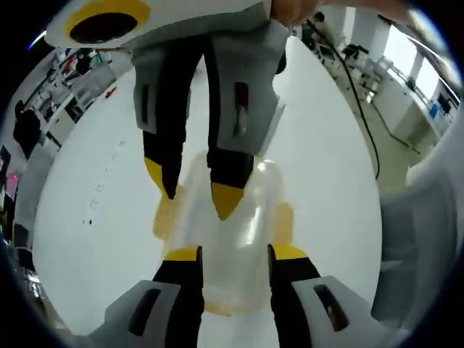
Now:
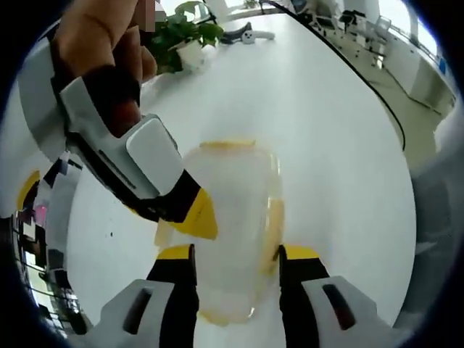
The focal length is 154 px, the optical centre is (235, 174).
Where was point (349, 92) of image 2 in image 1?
[342, 127]
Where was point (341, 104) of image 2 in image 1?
[335, 137]
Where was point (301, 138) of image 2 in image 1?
[298, 159]
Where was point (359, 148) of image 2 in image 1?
[344, 176]
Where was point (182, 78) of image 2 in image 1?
hidden
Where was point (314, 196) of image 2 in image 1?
[305, 209]
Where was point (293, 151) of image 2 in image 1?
[291, 170]
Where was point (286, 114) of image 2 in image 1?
[288, 136]
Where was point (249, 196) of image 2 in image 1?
[251, 203]
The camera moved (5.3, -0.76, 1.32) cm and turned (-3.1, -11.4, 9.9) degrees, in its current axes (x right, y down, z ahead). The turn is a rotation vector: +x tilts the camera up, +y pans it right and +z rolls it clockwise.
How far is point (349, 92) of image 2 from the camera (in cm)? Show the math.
Match in image 1: (342, 127)
Lens distortion: too large to triangulate
Depth by eye ≈ 21.8 cm
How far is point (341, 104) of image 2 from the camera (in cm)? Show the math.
Match in image 1: (335, 137)
Lens distortion: too large to triangulate
Depth by eye ≈ 21.3 cm
